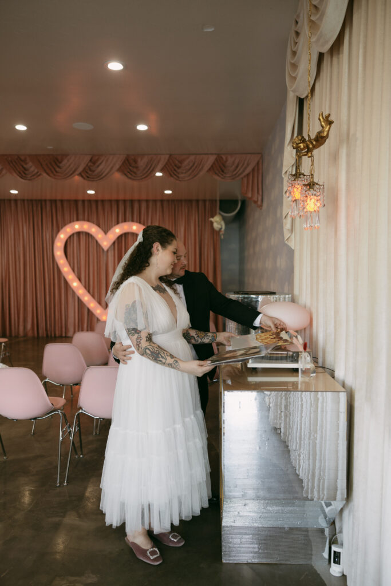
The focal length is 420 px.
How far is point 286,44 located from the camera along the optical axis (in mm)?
3131

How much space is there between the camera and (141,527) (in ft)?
7.07

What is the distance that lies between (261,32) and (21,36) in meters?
1.74

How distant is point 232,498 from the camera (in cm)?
193

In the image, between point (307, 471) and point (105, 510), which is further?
point (105, 510)

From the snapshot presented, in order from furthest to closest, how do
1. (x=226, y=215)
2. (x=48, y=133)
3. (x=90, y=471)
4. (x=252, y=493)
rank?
1. (x=226, y=215)
2. (x=48, y=133)
3. (x=90, y=471)
4. (x=252, y=493)

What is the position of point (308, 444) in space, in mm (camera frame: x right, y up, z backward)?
(508, -681, -1877)

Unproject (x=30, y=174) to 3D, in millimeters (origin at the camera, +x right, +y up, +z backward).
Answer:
(-2408, 1720, -6098)

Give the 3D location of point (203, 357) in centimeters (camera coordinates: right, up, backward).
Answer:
(5, -42, -273)

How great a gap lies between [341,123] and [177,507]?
2.11 meters

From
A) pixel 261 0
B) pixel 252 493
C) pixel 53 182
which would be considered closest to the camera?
pixel 252 493

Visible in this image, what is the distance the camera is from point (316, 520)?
200 centimetres

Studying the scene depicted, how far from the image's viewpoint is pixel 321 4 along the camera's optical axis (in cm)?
202

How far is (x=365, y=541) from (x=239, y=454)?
2.02ft

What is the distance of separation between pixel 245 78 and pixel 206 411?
3.25 m

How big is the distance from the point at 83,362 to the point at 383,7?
340cm

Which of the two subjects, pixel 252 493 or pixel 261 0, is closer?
pixel 252 493

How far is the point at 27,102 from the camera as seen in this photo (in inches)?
168

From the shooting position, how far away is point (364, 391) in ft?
5.82

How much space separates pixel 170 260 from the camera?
2.21 metres

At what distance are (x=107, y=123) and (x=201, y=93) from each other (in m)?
1.35

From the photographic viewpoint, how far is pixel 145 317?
2.08 m

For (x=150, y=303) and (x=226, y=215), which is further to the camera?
(x=226, y=215)
